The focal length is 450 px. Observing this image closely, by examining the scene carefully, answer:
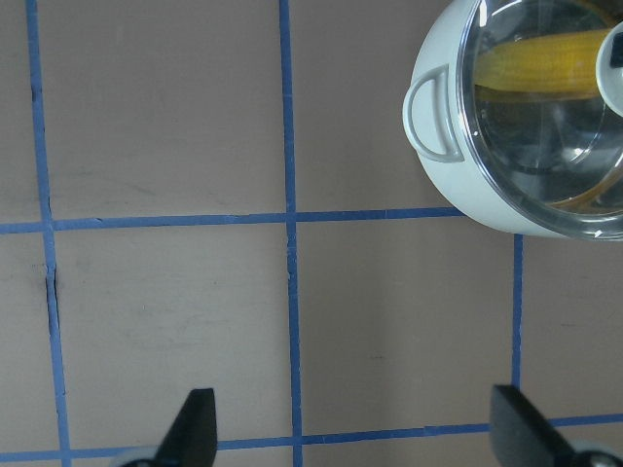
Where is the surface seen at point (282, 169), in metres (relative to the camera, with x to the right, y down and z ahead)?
(-0.033, -0.063, 0.453)

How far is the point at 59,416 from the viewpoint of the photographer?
0.460 meters

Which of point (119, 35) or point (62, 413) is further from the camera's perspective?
point (62, 413)

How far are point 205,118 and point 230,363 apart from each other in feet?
0.822

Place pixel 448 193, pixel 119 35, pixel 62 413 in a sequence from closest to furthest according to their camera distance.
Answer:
pixel 448 193 → pixel 119 35 → pixel 62 413

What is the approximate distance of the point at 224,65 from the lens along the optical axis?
441 millimetres

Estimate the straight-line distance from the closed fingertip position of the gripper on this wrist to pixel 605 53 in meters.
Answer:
0.288

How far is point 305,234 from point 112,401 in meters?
0.262

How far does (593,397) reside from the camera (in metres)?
0.500

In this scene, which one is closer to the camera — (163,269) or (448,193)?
(448,193)

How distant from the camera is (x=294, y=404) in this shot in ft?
1.562

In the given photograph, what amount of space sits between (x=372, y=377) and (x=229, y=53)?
14.26 inches

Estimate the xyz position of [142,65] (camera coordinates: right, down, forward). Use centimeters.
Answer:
(-16.7, -16.2, 43.5)

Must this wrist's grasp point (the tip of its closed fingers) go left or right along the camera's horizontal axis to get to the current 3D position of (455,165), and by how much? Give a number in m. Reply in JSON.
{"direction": "right", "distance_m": 0.098}

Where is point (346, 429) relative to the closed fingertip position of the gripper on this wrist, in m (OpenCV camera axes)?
(0.021, 0.153, 0.322)

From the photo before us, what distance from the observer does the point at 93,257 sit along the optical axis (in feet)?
1.470

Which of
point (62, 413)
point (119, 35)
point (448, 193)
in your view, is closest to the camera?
point (448, 193)

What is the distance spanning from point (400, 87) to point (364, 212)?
0.432 feet

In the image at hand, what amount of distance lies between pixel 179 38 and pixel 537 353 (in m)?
0.496

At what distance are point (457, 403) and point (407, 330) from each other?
0.328 feet

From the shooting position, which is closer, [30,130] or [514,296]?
[30,130]

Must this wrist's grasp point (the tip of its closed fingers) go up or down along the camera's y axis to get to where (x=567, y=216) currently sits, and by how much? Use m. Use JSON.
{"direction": "up", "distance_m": 0.071}

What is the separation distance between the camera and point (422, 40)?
0.452m

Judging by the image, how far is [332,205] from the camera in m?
0.460

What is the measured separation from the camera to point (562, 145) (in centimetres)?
42.6

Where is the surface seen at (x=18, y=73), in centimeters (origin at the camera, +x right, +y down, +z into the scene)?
(-28.5, -15.2, 42.8)

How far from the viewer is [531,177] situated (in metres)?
0.424
